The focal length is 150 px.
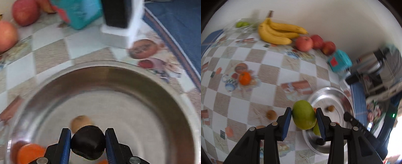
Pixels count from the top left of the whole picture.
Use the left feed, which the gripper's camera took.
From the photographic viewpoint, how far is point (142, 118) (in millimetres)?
177

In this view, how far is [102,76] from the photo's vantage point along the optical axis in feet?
0.636

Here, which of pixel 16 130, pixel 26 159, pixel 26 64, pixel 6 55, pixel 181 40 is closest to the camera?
pixel 26 159

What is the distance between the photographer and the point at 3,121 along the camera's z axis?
0.209 metres

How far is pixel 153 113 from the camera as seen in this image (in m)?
0.174

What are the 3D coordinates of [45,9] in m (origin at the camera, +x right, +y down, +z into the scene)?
(-0.124, -0.173, 0.308)

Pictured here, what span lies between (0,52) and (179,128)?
366 millimetres

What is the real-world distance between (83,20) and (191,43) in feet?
0.646

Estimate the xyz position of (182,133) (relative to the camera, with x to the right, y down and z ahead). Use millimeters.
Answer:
(92, 54, 142)

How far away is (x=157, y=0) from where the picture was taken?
287 mm

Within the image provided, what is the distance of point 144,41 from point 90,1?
115 millimetres

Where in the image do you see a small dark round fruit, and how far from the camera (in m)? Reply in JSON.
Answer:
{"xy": [88, 142], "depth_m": 0.109}

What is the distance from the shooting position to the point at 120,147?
3.60 inches

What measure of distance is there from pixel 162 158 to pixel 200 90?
0.357 feet

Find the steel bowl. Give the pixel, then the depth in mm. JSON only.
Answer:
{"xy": [148, 82], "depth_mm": 171}

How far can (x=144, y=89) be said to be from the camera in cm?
17.8

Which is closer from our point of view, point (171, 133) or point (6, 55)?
point (171, 133)

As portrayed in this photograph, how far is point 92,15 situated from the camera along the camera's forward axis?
10.44 inches

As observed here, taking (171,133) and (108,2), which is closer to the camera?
(171,133)
